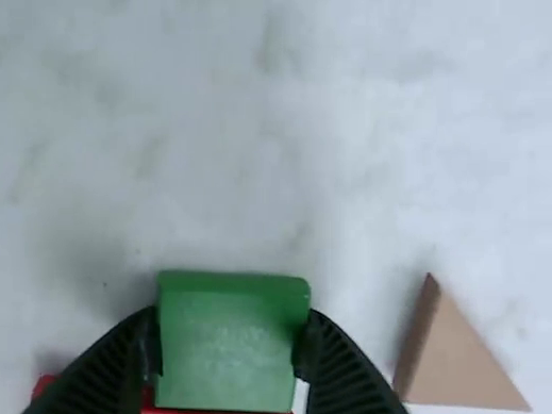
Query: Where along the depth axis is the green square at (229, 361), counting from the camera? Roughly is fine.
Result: 11 cm
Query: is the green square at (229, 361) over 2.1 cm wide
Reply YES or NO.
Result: YES
